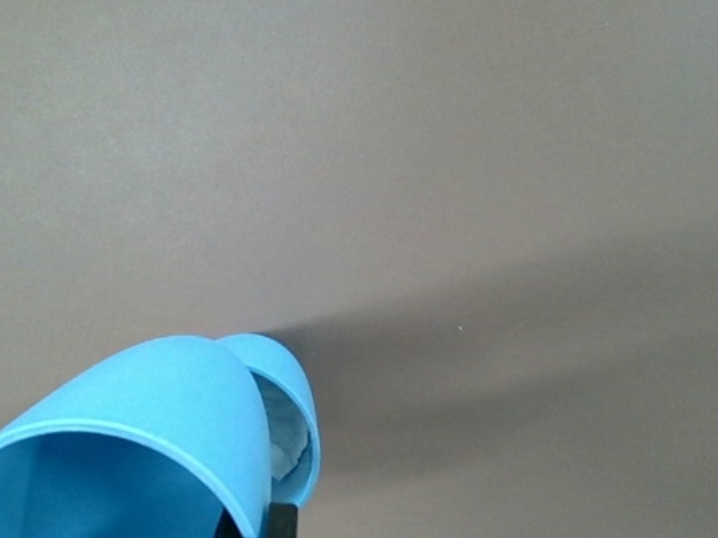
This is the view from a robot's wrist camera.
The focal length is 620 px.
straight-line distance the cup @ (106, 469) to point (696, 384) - 0.311 metres.
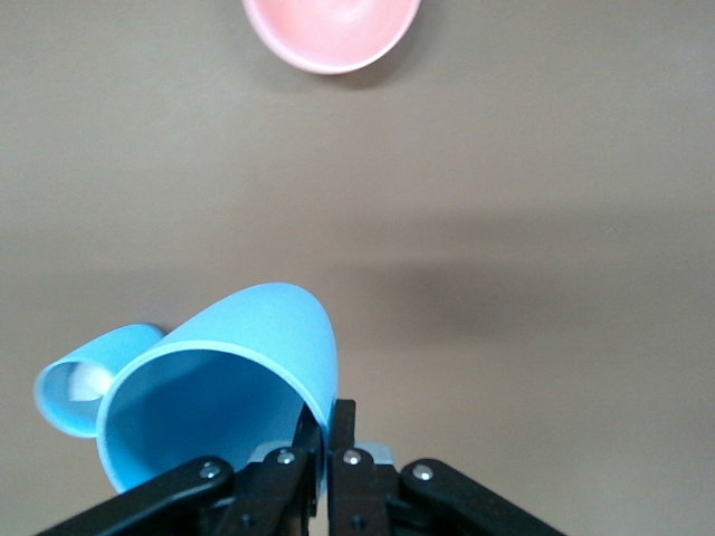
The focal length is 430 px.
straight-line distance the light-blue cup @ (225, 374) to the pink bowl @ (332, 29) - 0.299 metres.
